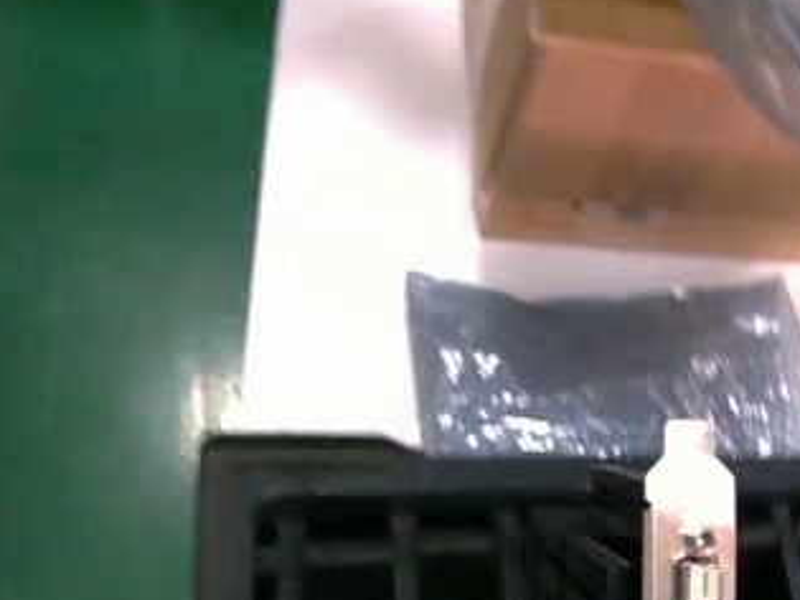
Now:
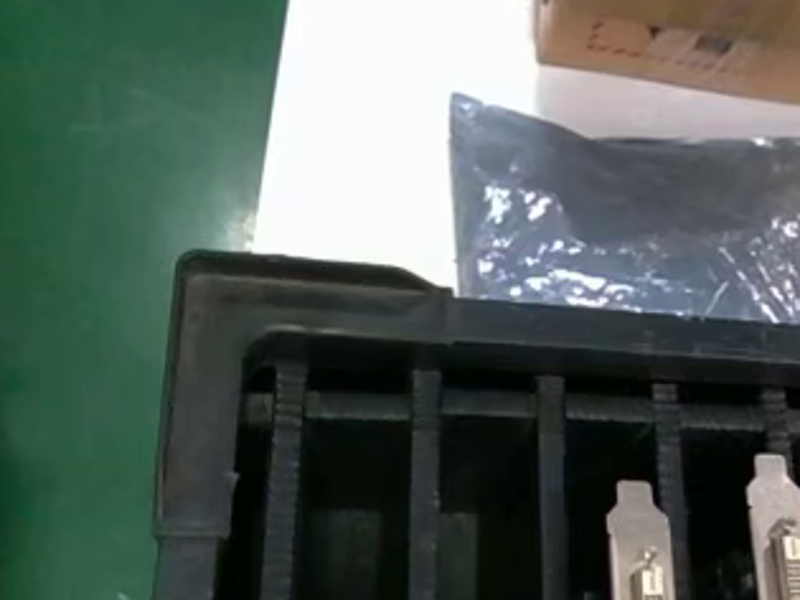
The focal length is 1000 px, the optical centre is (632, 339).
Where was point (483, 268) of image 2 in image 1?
[443, 422]
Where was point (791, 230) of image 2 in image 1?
[709, 368]
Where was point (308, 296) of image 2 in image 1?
[305, 464]
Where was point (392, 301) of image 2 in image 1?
[374, 461]
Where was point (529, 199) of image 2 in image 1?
[479, 359]
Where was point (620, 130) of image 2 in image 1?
[556, 292]
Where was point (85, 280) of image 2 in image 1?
[53, 454]
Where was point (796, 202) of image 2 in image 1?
[712, 343]
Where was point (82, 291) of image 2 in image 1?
[51, 465]
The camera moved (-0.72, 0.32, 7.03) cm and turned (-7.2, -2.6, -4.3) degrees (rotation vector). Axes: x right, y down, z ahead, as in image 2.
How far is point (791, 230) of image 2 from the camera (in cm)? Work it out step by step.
Same point in image 1: (709, 368)
Lens distortion: small
With the camera's turn undone = (709, 368) rotated by (7.2, 2.6, 4.3) degrees = (758, 249)
Shift in x = 758 - 791 = -33 px
Pixels from centre = 758 - 632 = 126 px
Depth = (focal length · move right - pixels from centre · move ahead) / shift = (1000 · (-0.72) - 126 · 7.03) / (-33) = (-720 - 885.78) / (-33) = -1605.78 / (-33) = 48.7 cm
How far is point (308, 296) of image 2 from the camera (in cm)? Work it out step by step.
Same point in image 1: (305, 464)
Lens distortion: small
With the camera's turn undone = (305, 464) rotated by (7.2, 2.6, 4.3) degrees = (353, 314)
Shift in x = 353 - 308 = 45 px
Pixels from centre = 353 - 632 = -279 px
Depth = (focal length · move right - pixels from centre · move ahead) / shift = (1000 · (-0.72) - (-279) · 7.03) / 45 = (-720 - (-1961.37)) / 45 = 1241.37 / 45 = 27.6 cm
